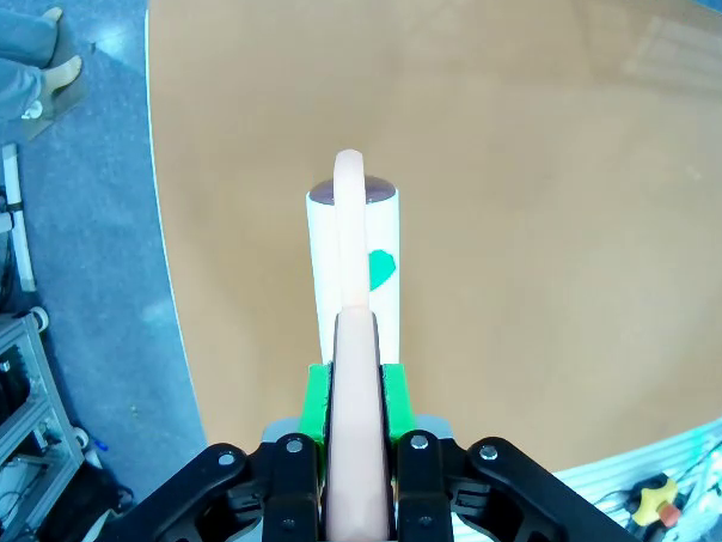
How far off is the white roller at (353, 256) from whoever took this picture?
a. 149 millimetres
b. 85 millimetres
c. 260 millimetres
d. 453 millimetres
a
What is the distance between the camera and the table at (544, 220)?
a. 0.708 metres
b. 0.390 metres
b
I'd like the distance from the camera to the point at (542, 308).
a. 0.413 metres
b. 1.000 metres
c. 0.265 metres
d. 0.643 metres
a
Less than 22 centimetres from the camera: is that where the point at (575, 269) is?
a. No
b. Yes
a
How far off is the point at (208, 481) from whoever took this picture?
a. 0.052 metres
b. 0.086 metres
b
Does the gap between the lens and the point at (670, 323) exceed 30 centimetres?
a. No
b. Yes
b
